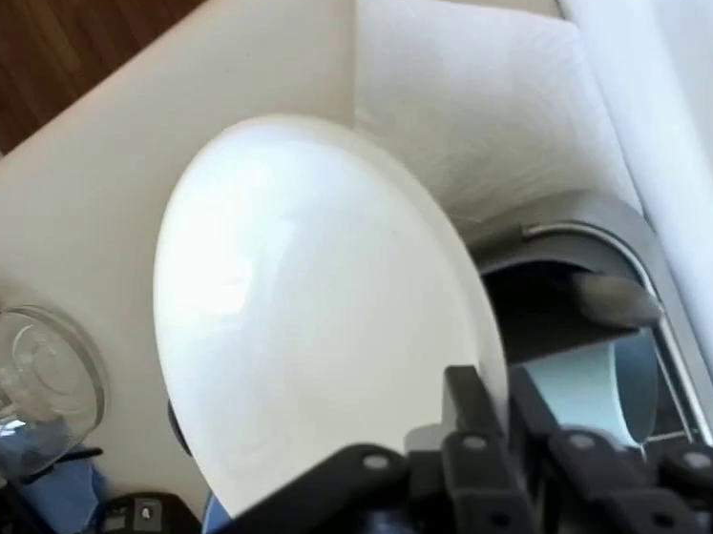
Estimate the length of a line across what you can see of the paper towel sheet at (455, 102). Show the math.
Real size ≈ 15.2 cm
Edge pixels: (356, 114), (597, 87)
Size in pixels = √((597 - 356)² + (114 - 87)²) = 243 px
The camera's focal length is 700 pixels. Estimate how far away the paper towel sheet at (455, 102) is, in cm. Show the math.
Depth = focal length · real size / size in pixels = 700 · 15.2 / 243 = 43.8 cm
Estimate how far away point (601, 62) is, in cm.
40.2
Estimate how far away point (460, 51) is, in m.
0.413
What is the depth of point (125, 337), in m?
0.679
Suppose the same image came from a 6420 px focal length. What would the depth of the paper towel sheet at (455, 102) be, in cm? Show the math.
Depth = focal length · real size / size in pixels = 6420 · 15.2 / 243 = 401.6 cm
